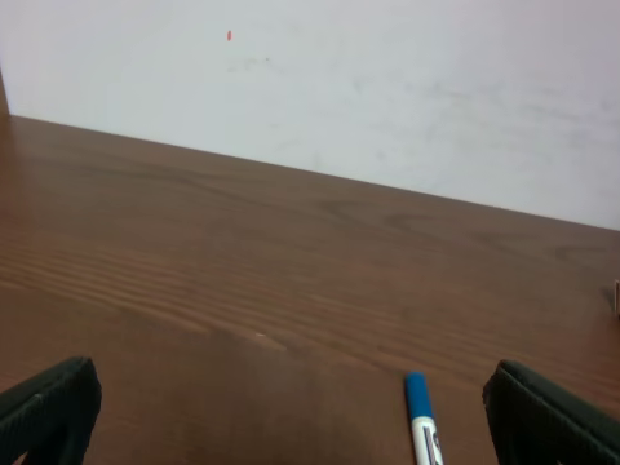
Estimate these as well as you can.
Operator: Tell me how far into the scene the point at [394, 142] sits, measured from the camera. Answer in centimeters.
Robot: 59.7 cm
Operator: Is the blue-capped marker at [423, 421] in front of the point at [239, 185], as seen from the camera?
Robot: yes
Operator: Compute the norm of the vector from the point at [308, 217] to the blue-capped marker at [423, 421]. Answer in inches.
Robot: 11.4 in
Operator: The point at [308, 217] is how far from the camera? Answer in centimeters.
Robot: 51.2 cm
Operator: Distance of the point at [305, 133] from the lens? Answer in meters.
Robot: 0.608 m
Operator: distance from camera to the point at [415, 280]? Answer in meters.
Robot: 0.432 m
